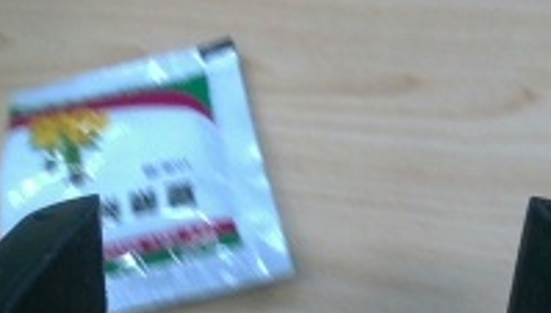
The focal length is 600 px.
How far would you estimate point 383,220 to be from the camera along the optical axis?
151 millimetres

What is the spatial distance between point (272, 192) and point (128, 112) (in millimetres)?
46

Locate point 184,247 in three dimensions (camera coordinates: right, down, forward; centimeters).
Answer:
(-2.1, 2.1, 13.7)

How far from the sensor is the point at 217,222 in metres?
0.140

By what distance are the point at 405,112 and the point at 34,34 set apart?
0.412 ft

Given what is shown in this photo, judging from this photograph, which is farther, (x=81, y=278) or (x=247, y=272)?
(x=247, y=272)

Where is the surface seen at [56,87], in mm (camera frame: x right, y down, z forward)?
(-67, -21, 182)

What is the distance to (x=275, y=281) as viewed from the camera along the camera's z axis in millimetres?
140

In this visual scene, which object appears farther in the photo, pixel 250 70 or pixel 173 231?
pixel 250 70

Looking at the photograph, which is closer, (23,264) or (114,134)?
(23,264)

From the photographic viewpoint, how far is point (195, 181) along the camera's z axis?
0.147 metres

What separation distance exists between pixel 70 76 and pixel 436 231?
120 mm

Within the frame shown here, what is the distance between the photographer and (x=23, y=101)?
0.586ft

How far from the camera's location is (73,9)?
21.3 cm

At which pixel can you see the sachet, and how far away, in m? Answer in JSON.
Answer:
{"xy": [139, 198], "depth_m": 0.144}

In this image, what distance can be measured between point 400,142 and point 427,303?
49 millimetres

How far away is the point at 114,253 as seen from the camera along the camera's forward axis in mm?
137

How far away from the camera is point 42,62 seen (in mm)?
195
